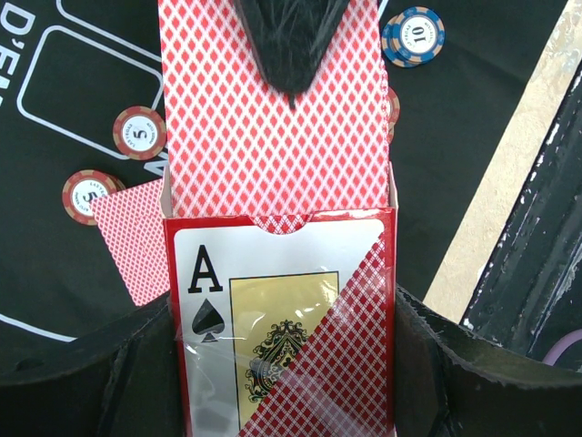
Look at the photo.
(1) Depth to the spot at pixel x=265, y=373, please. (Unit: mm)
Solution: 112 millimetres.
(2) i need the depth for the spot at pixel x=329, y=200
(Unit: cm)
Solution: Roughly 11.3 centimetres.
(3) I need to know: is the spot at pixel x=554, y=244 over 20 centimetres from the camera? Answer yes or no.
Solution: yes
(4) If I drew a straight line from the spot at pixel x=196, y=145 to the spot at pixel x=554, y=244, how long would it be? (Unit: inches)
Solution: Roughly 12.4 inches in a straight line.
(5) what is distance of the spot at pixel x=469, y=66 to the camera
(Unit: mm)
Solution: It's roughly 298 millimetres from the lens.
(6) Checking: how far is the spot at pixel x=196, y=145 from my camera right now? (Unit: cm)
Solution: 11.0 centimetres or so.
